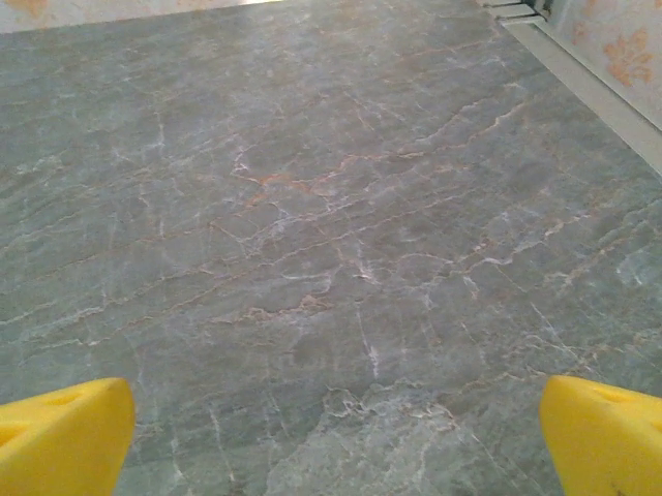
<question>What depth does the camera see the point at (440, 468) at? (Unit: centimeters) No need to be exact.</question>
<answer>13 cm</answer>
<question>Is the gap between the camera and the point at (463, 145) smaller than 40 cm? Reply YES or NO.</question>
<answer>YES</answer>
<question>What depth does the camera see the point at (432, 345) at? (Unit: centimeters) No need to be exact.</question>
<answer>16 cm</answer>
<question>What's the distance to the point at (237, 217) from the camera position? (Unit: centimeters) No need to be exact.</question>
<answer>21 cm</answer>
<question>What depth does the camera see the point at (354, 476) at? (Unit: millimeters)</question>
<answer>132 mm</answer>
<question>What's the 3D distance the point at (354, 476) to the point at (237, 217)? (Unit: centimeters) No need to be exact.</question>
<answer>13 cm</answer>
